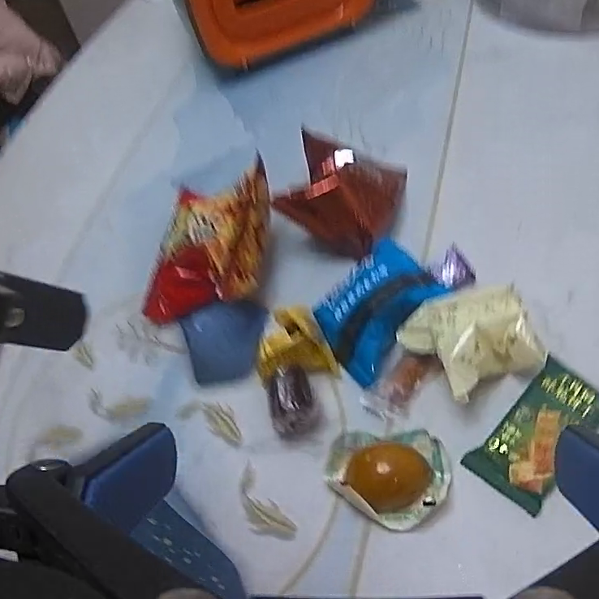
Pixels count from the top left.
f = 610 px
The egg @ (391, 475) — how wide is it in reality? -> around 4.2 cm
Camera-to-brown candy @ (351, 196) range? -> around 40.0 cm
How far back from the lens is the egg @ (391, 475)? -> around 31.4 cm
